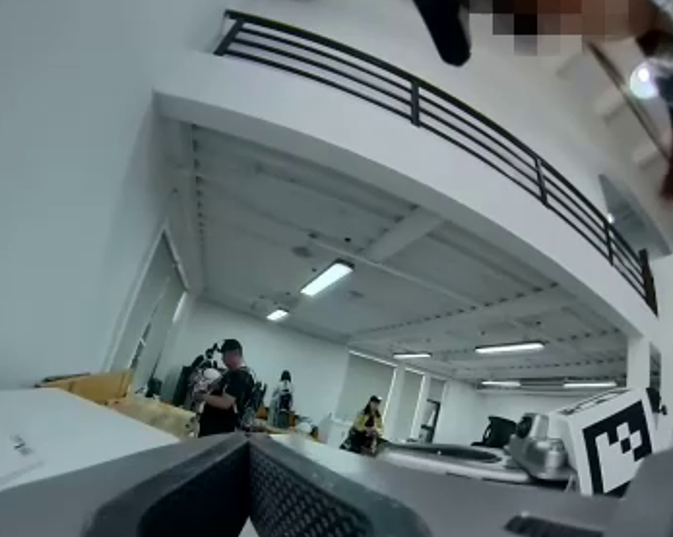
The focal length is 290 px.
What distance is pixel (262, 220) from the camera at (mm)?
About 3036 millimetres.

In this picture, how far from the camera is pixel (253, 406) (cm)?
Approximately 230.3 centimetres.

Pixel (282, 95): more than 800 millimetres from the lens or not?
yes

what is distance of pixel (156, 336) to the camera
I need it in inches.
It's roughly 163.6 inches from the lens.

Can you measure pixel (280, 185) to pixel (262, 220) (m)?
Straight line: 0.654 metres.

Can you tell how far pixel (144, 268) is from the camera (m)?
2.067 metres.

